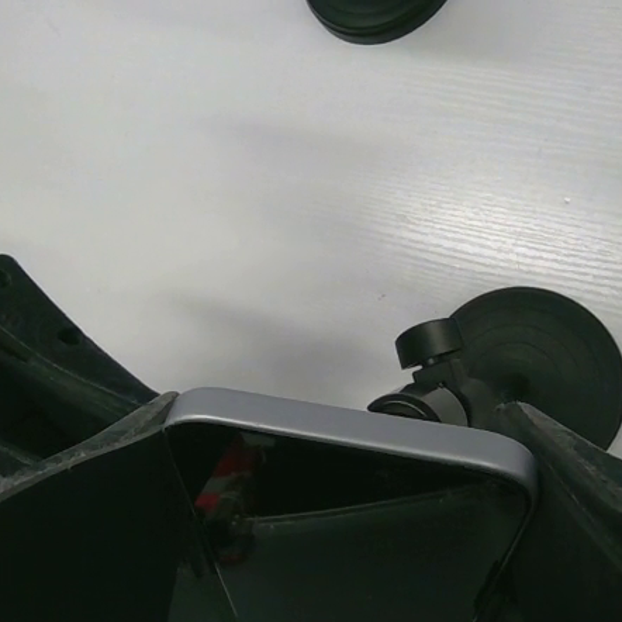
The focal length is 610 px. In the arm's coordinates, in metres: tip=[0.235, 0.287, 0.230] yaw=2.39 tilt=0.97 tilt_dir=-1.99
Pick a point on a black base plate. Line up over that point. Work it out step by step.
Black base plate: at (543, 351)
Where the gripper would land: (348, 409)
Gap right in the image ≈ 0.017 m
Gap up in the image ≈ 0.014 m
Image right, in the arm's axes = (cos(yaw), sin(yaw)) = (cos(2.39), sin(2.39)) = (-0.731, 0.683)
Image up, in the arm's axes = (-sin(yaw), cos(yaw)) = (-0.683, -0.731)
Move = gap right * image right + gap up * image up = 0.017 * (-0.731, 0.683) + 0.014 * (-0.683, -0.731) = (-0.022, 0.001) m
New position = tip + move = (0.235, 0.287) + (-0.022, 0.001) = (0.213, 0.288) m
Distance to move = sqrt((-0.022)^2 + 0.001^2) = 0.022 m
Lined up to begin with (within 0.02 m)? 0.022 >= 0.02, so no
